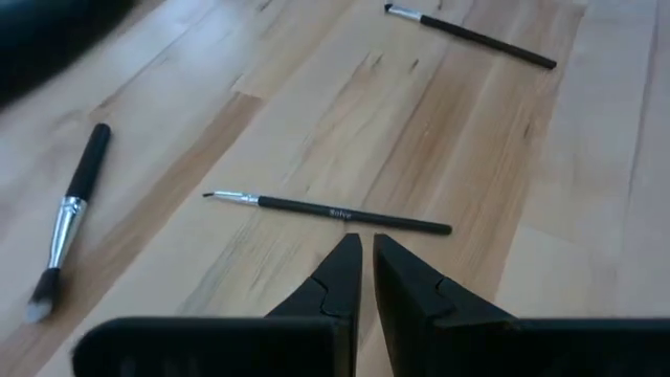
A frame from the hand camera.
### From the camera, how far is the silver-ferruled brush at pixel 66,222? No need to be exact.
0.20 m.

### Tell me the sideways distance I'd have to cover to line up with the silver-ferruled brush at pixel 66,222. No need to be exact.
0.17 m left.

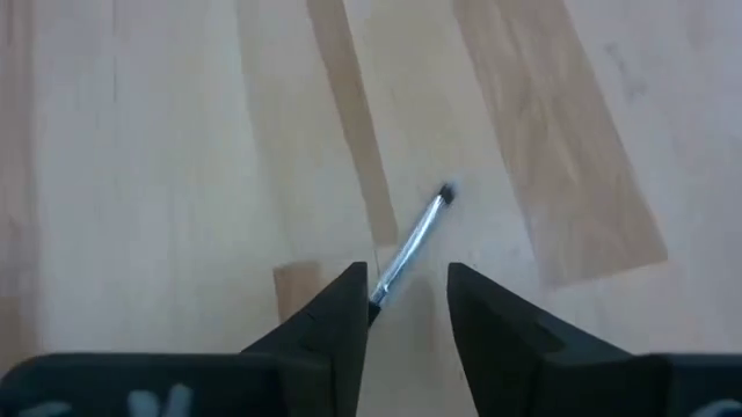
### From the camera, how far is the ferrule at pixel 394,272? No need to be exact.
0.13 m.

